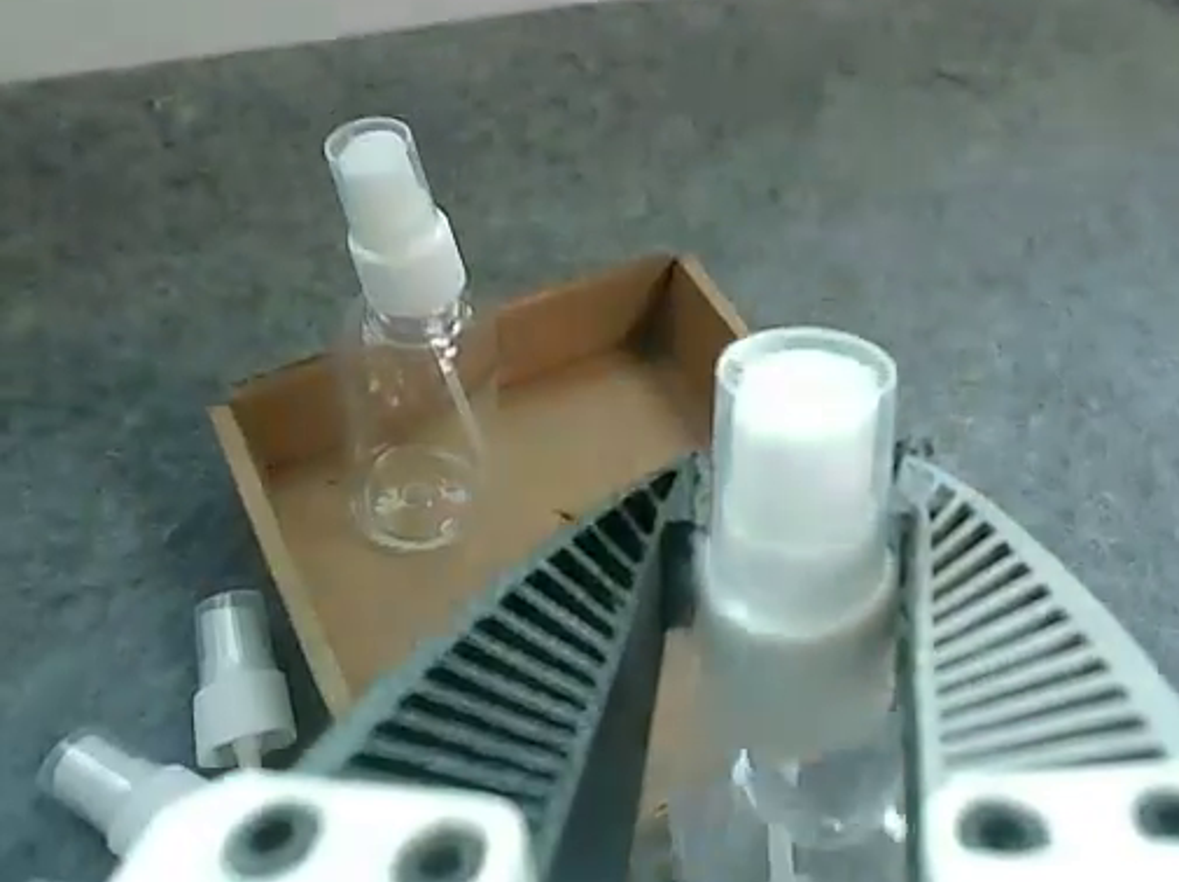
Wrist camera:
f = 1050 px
If I drew a straight line from the bottle at (416, 362) to the shallow cardboard box at (603, 360), how long would it be?
4.8 inches.

how wide the bottle at (416, 362) is?
1.2 inches.

